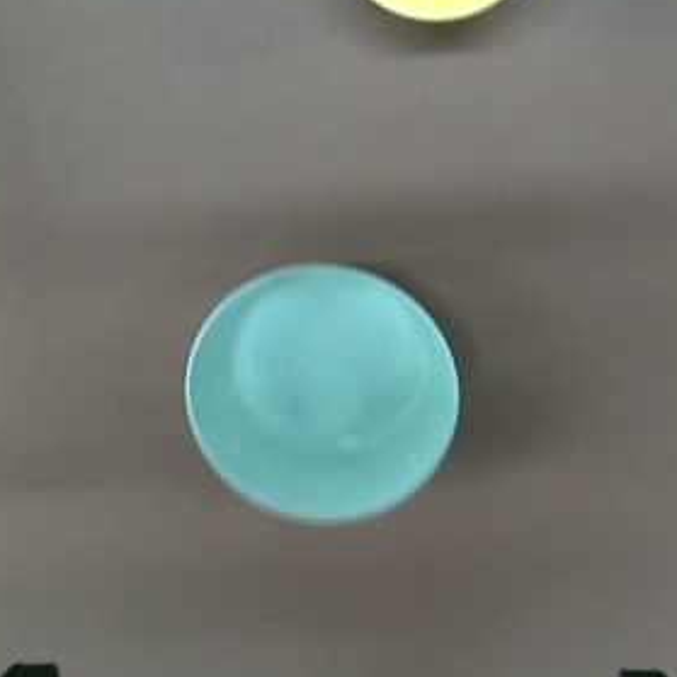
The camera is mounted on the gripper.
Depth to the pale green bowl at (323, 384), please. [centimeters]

45.5 centimeters

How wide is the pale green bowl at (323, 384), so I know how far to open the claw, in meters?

0.124 meters

